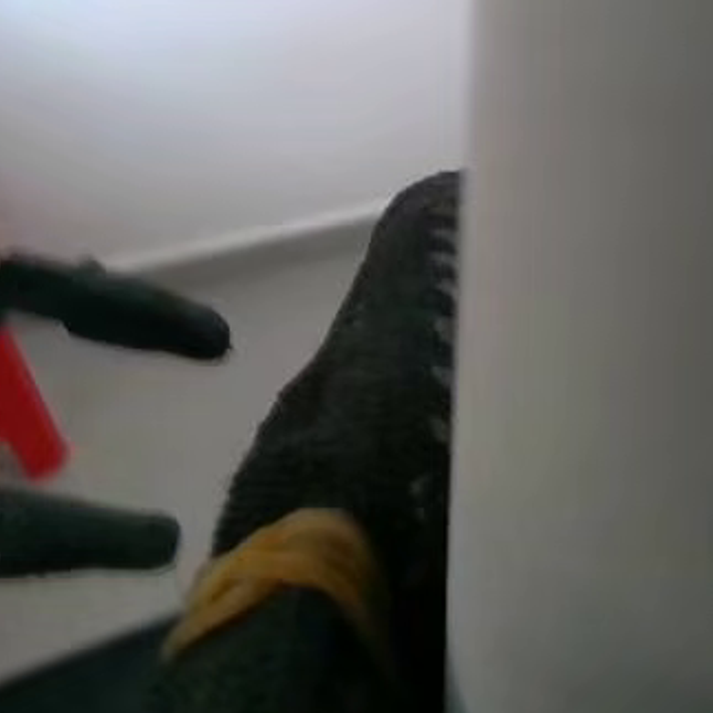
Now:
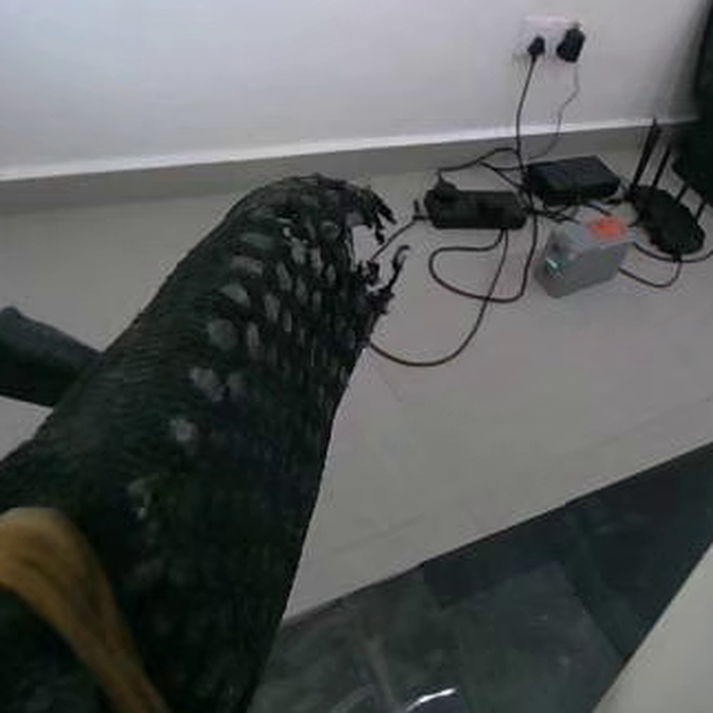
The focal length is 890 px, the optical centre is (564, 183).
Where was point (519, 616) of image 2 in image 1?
hidden
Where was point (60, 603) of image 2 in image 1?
on the gripper
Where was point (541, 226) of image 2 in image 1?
hidden
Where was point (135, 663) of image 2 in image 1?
on the gripper
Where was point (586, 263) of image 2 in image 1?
out of view
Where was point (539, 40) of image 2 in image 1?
hidden
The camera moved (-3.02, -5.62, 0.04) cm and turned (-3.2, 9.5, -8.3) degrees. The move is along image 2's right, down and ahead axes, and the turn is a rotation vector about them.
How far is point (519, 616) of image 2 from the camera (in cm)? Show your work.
In image 1: hidden, so can't triangulate
Depth by eye ≈ 28.3 cm
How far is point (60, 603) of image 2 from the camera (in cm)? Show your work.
In image 1: it moves with the camera, so can't triangulate
Depth by eye ≈ 5.5 cm
